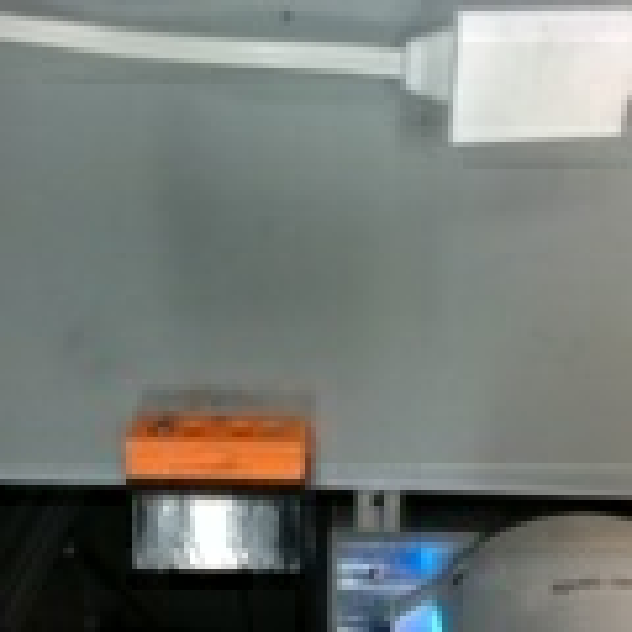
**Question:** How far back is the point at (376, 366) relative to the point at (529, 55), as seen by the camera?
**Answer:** ~65 millimetres.

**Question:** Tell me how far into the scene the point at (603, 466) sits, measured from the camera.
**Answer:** ~267 millimetres.

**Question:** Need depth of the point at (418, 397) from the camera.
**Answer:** ~259 millimetres.

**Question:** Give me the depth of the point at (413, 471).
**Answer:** ~271 millimetres.

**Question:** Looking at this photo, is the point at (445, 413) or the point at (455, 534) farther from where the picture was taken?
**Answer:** The point at (455, 534).

